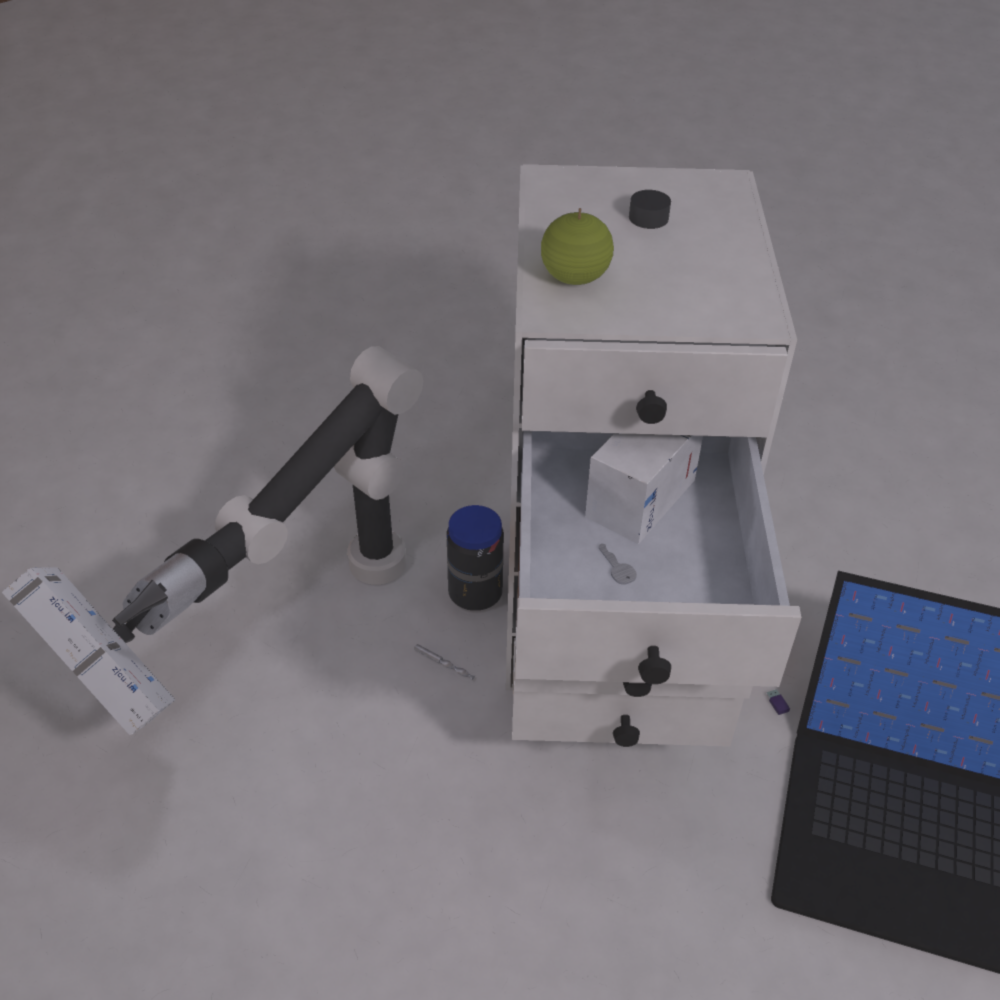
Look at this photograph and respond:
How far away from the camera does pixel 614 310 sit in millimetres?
1009

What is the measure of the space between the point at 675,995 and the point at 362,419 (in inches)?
27.64

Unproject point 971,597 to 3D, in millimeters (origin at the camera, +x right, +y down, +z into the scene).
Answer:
(624, 129, 1478)

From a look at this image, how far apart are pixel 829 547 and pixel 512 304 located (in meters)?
0.71

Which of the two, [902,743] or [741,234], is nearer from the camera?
[741,234]

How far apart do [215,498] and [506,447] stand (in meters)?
0.43

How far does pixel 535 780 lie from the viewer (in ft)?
4.19

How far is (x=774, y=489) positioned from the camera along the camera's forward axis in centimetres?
161.8

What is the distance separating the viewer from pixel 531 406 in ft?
3.37

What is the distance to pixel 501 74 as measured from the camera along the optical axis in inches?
101.47

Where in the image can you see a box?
(639, 480)

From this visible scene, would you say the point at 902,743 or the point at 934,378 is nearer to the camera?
the point at 902,743

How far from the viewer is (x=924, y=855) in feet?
3.95

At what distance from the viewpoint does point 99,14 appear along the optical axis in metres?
2.79

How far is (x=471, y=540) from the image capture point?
135.9 cm

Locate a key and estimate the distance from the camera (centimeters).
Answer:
(619,568), 106.5 centimeters

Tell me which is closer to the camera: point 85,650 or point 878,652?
point 85,650

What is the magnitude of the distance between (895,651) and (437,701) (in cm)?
53.6

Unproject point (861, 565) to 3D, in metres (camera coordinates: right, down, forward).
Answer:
(0.491, 0.089, 1.516)
